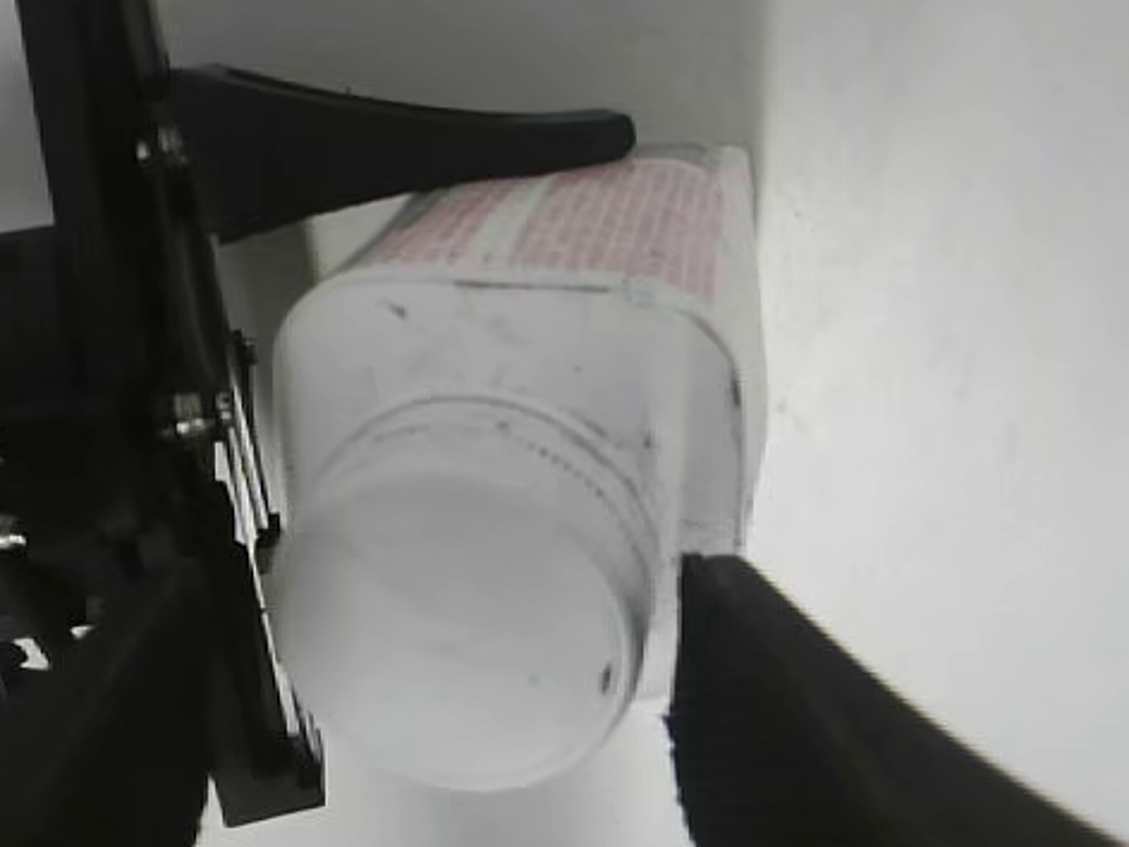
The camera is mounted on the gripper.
Before I do anything, I need to know how wide the bottle near (522, 388) is.
Answer: 5.5 cm
Any idea how wide the white cap near (462, 575) is?
Answer: 3.5 cm
